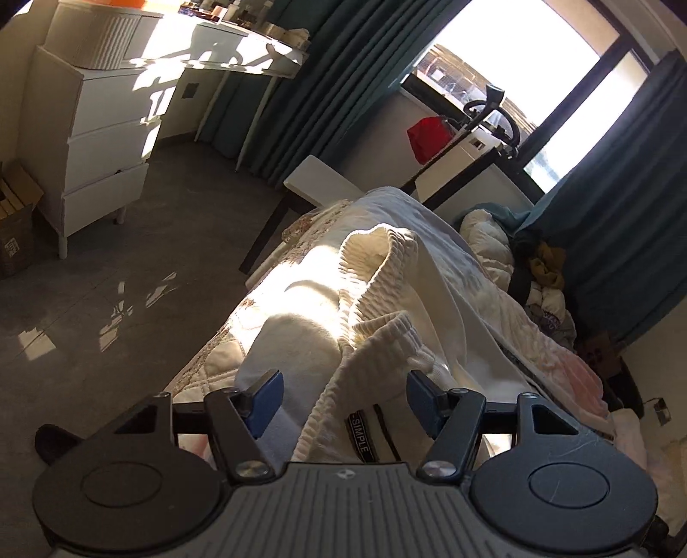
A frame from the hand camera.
which is deeper the spot at pixel (370, 537) or the spot at pixel (333, 24)
A) the spot at pixel (370, 537)
B) the spot at pixel (333, 24)
Answer:
B)
which is deeper the spot at pixel (189, 127) or the spot at pixel (508, 297)
A) the spot at pixel (508, 297)
B) the spot at pixel (189, 127)
Answer:
B)
Let me check the distance from the spot at pixel (189, 127) to the spot at pixel (508, 297).
A) 1181 mm
B) 1702 mm
C) 2454 mm
D) 819 mm
Answer:
B)
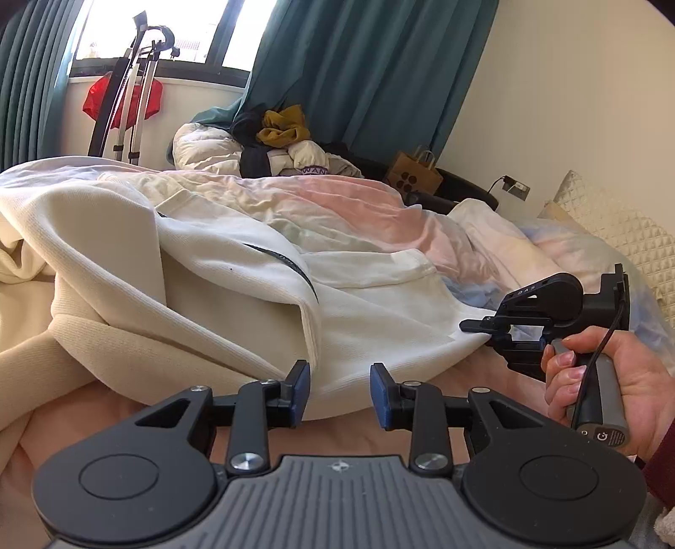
which is deeper the spot at pixel (158, 78) or the spot at pixel (506, 327)
A) the spot at pixel (158, 78)
B) the spot at pixel (506, 327)
Answer:
A)
which is deeper the spot at pixel (349, 103) or the spot at pixel (368, 151)
A) the spot at pixel (349, 103)
B) the spot at pixel (368, 151)
Answer:
B)
Let me check the distance from the spot at pixel (506, 327) to the spot at pixel (368, 151).
A) 1687 mm
B) 1205 mm
Answer:
A)
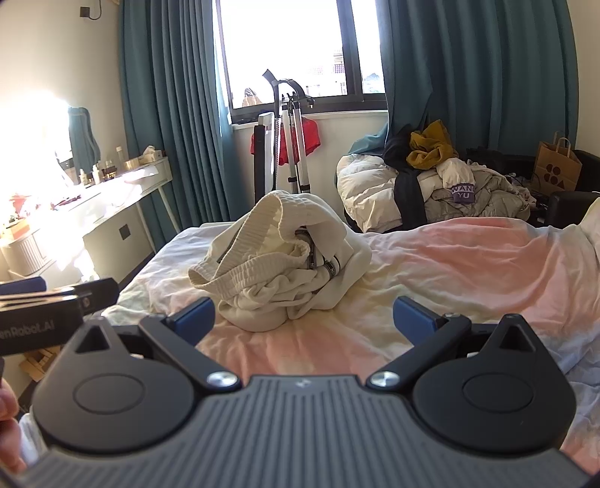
which is deeper the spot at pixel (308, 219) or the spot at pixel (402, 185)
A) the spot at pixel (402, 185)
B) the spot at pixel (308, 219)
Answer:
A)
which is deeper the spot at pixel (288, 280) or the spot at pixel (191, 138)
A) the spot at pixel (191, 138)
B) the spot at pixel (288, 280)
Answer:
A)
Let me check the distance from the spot at pixel (308, 219) to the spot at pixel (402, 185).
A) 1583 mm
B) 1102 mm
C) 535 mm
D) 768 mm
Answer:
D)
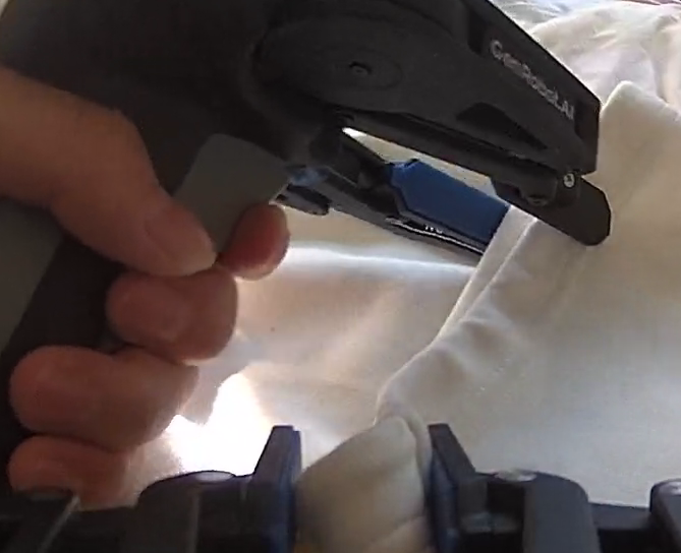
which is deeper the spot at pixel (297, 118) or the spot at pixel (105, 421)
A) the spot at pixel (297, 118)
B) the spot at pixel (105, 421)
Answer:
A)
which is deeper the spot at pixel (153, 377) or the spot at pixel (422, 306)
A) the spot at pixel (153, 377)
B) the spot at pixel (422, 306)
Answer:
B)
Let me check the distance from the spot at pixel (95, 41) to the spot at pixel (105, 421).
A) 69 mm
B) 104 mm
Answer:
A)
